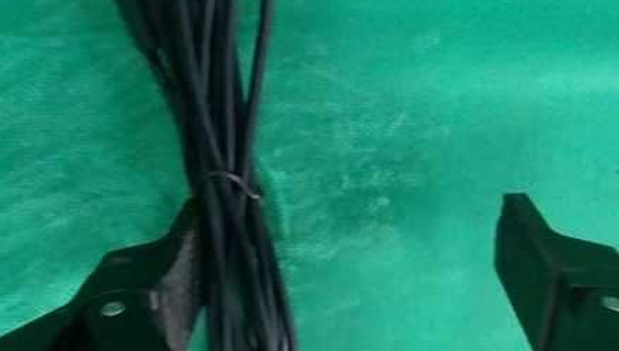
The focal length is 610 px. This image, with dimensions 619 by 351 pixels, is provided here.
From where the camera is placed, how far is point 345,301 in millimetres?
173

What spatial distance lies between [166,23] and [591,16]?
0.372ft

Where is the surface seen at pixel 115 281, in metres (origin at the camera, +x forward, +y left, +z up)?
(0.121, 0.038, -0.021)

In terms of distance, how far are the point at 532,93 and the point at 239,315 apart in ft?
0.327

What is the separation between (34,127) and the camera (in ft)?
0.502

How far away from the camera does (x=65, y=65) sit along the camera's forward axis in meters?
0.152

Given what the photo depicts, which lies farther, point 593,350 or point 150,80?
point 150,80

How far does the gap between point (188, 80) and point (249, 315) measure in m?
0.060

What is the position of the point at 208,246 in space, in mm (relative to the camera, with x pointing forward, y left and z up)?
(148, 24, -17)

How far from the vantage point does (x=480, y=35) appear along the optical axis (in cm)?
16.3

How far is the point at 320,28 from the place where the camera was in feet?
0.512

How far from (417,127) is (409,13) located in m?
0.030

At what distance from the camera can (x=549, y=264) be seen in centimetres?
12.6

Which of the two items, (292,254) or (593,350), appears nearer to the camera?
(593,350)

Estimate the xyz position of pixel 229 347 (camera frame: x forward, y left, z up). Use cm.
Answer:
(15.5, 2.0, -4.4)

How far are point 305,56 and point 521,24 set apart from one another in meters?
0.059

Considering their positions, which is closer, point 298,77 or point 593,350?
point 593,350

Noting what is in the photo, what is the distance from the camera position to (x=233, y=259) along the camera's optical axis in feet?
0.494

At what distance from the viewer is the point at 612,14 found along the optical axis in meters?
0.169

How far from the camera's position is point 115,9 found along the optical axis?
151mm
